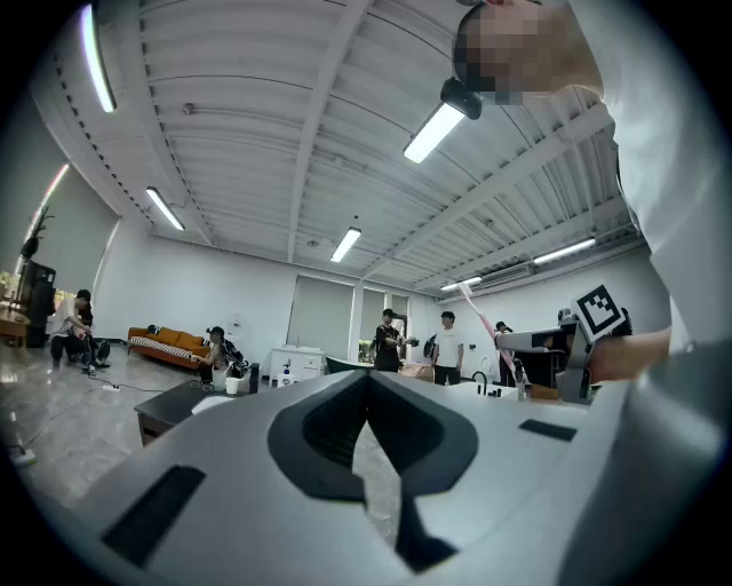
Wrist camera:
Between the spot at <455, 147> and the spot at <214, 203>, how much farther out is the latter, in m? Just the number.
0.82
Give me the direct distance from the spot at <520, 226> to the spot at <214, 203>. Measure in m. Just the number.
5.01
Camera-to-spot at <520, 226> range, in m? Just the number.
2.14
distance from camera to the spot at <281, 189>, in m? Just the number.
2.00
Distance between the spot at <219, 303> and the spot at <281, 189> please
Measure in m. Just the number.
2.89
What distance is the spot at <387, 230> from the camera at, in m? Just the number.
2.80
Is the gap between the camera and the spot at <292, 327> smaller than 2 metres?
No.
